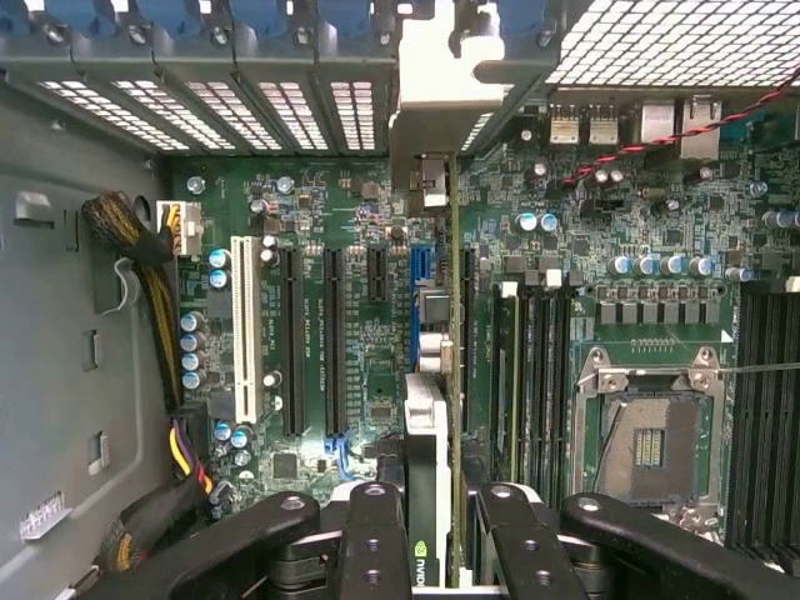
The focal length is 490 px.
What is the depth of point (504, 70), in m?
0.130
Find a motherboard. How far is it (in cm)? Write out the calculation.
Pixel: (598, 284)
Edge pixels: (184, 336), (737, 340)
Size in pixels = sqrt((737 - 184)^2 + (340 - 336)^2) = 553 px
Actual size: about 27.1 cm
Depth = focal length * actual size / size in pixels = 490 * 27.1 / 553 = 24.0 cm
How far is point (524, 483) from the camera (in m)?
0.245
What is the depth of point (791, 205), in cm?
24.2
